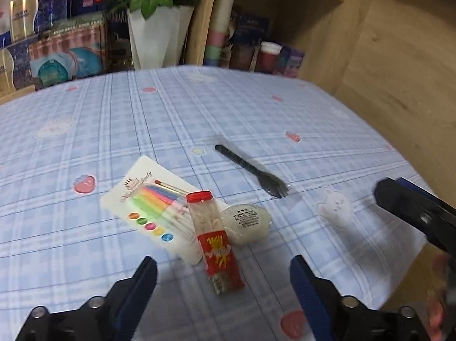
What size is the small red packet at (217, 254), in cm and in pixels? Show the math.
Physical span ≈ 4.6 cm
Edges: (209, 232), (230, 290)
Span in pixels = sqrt((230 - 209)^2 + (290 - 232)^2) = 62 px
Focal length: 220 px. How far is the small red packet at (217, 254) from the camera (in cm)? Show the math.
Depth = focal length * physical span / span in pixels = 220 * 4.6 / 62 = 16.3 cm
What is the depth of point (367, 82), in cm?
54.5
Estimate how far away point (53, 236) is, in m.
0.150
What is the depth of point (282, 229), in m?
0.203
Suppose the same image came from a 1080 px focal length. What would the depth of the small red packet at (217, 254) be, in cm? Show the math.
Depth = focal length * physical span / span in pixels = 1080 * 4.6 / 62 = 80.1 cm
